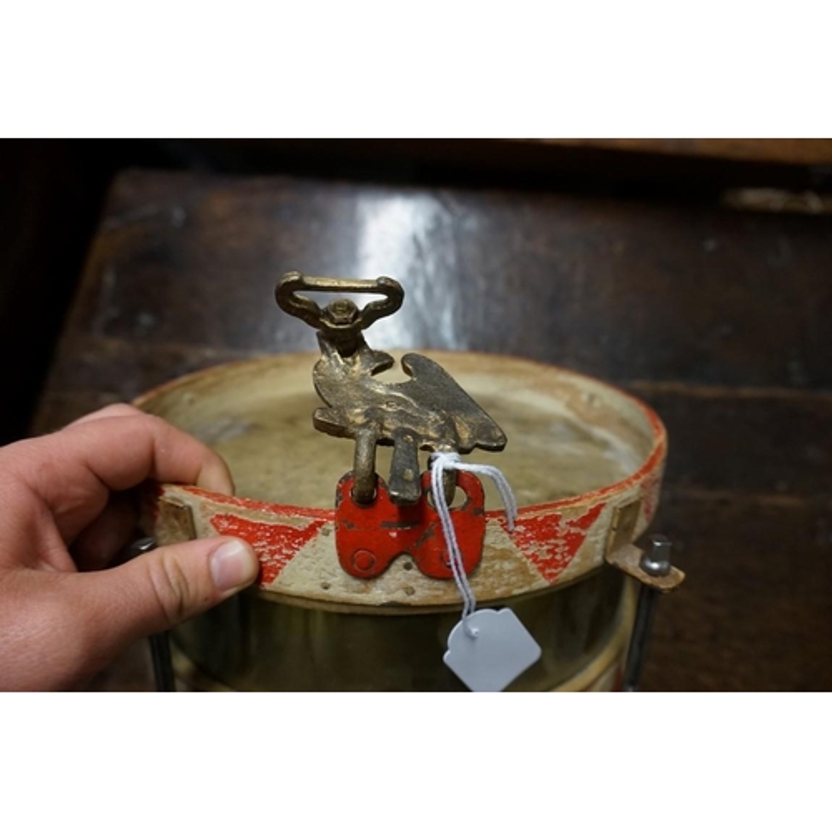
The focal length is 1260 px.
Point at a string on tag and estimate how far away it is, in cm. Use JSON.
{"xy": [450, 524], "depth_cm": 38.5}
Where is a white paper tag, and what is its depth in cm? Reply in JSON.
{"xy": [491, 649], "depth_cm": 41.3}
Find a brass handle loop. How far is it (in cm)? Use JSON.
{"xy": [338, 307], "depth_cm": 39.5}
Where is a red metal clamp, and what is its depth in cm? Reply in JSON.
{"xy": [406, 529], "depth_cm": 39.0}
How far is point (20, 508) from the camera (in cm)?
41.1
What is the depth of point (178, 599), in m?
0.405
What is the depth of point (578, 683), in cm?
46.1
